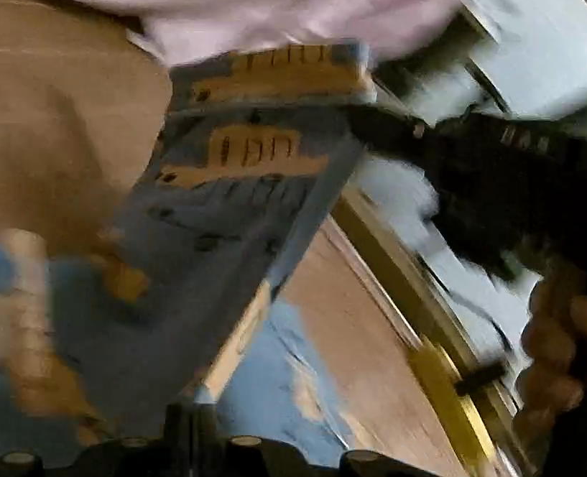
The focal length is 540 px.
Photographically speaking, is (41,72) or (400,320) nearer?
(41,72)

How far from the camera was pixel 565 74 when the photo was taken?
1789 millimetres

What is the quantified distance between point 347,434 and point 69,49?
1.217 feet

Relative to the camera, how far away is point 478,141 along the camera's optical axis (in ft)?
0.687

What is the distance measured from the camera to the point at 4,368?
17.9cm

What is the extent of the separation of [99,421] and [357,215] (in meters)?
0.502

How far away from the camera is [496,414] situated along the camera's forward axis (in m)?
0.675

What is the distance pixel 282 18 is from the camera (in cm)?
58.2

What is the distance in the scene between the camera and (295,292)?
456 mm

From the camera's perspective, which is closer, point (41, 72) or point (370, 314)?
point (41, 72)

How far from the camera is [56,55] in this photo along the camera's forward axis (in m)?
0.369

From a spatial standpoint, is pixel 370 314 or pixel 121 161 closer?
pixel 121 161

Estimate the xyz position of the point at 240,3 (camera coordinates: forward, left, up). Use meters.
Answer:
(0.496, 0.045, 0.234)

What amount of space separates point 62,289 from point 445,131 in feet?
0.617

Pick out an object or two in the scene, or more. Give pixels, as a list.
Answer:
- pants (241, 166)

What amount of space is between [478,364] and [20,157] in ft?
1.659

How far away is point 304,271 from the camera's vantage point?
1.649 ft

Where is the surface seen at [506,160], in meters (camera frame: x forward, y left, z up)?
(0.207, -0.089, 0.033)
